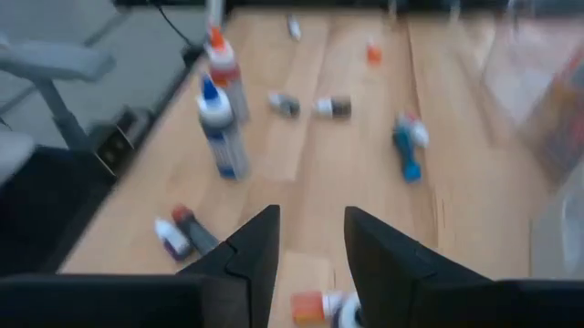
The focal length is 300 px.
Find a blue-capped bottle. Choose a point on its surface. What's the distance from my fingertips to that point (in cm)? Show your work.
Where the fingertips would meet: pixel (318, 216), depth ~ 10.9 cm
Blue-capped bottle: pixel (222, 131), depth ~ 27.2 cm
Forward = object depth - fingertip depth = 27.2 - 10.9 = 16.3 cm
Right of the fingertips ~ -7.2 cm
Down from the fingertips ~ -5.0 cm
Total distance = sqrt(forward**2 + right**2 + down**2) = sqrt(16.3**2 + (-7.2)**2 + (-5.0)**2) = 18.5 cm
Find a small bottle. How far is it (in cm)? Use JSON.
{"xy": [177, 246], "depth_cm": 25.9}
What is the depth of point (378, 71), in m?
0.436
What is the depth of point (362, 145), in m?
0.345
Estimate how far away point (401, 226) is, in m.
0.277
